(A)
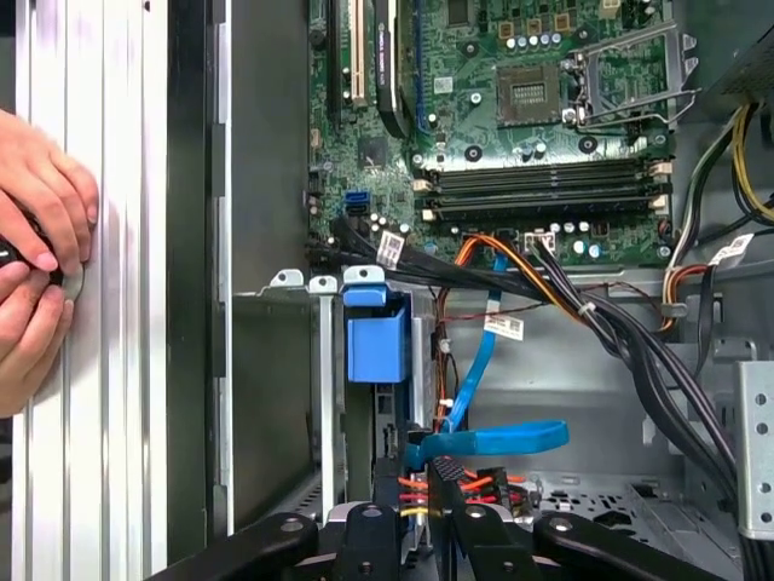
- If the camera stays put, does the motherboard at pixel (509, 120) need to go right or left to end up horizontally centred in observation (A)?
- left
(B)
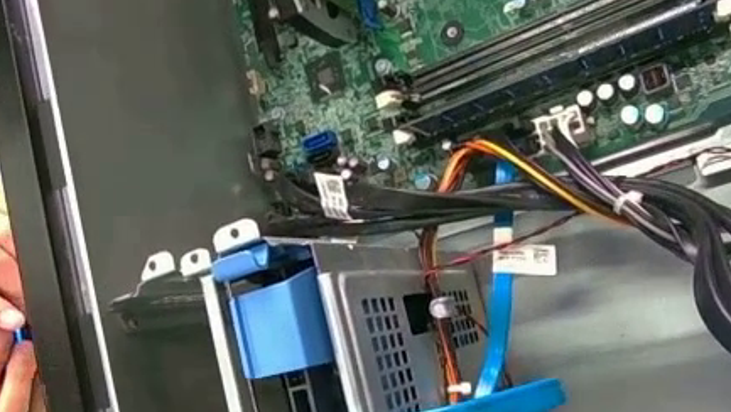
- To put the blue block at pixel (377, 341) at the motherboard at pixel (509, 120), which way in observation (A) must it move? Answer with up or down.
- up
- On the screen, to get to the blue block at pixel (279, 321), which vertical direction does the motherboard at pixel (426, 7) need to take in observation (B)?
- down
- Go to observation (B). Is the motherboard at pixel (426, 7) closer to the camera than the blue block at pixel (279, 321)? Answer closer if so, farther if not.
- farther
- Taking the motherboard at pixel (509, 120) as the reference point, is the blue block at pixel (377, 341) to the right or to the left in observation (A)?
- left
